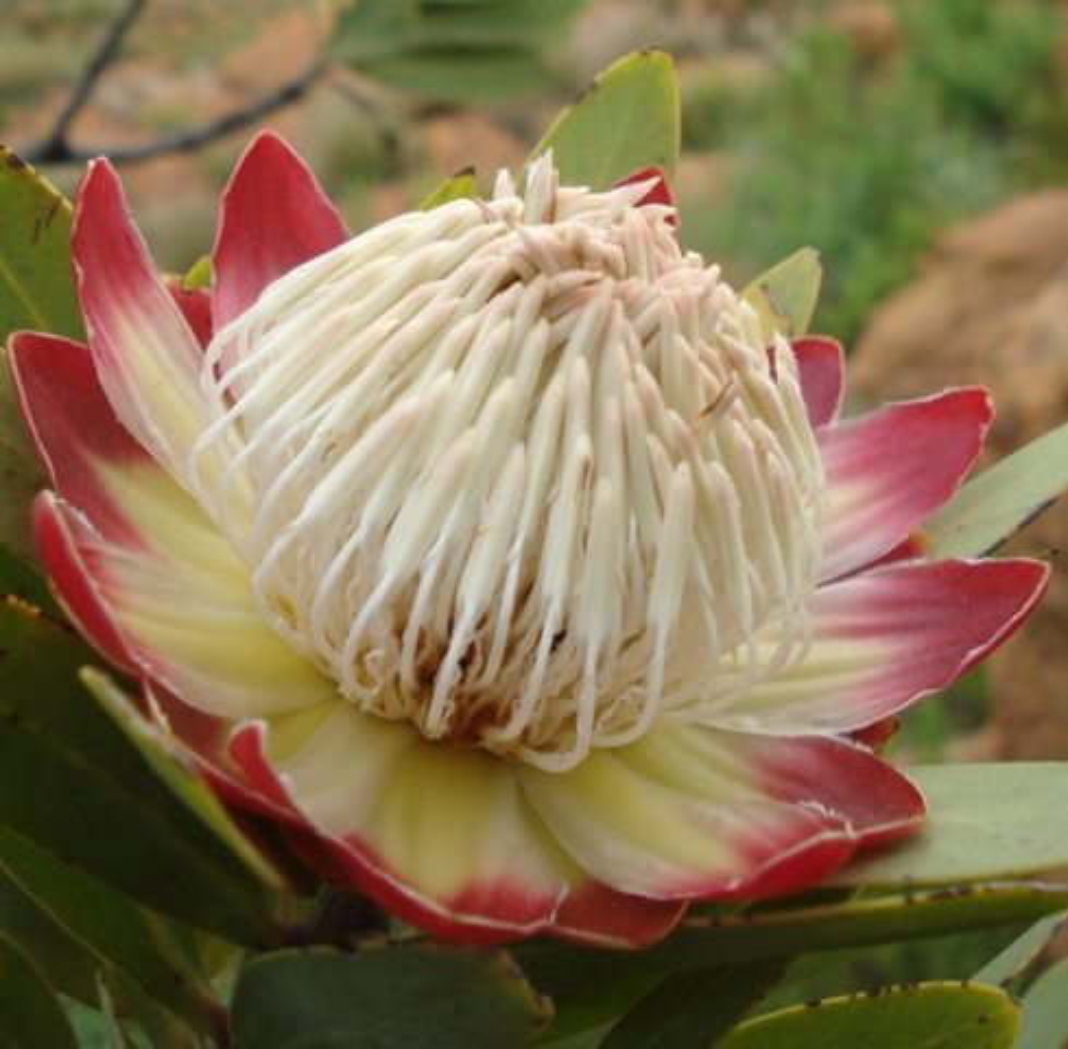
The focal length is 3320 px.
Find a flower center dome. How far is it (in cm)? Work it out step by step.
Position in the image: (520, 470)
Endpoints: (215, 339), (809, 593)
Size in pixels = sqrt((809 - 215)^2 + (593 - 339)^2) = 646 px
Actual size ≈ 5.2 cm
Distance from the camera = focal length * actual size / size in pixels = 3320 * 5.2 / 646 = 26.7 cm
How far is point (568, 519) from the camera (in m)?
0.262
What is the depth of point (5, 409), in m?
0.269
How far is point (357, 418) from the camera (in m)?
0.268
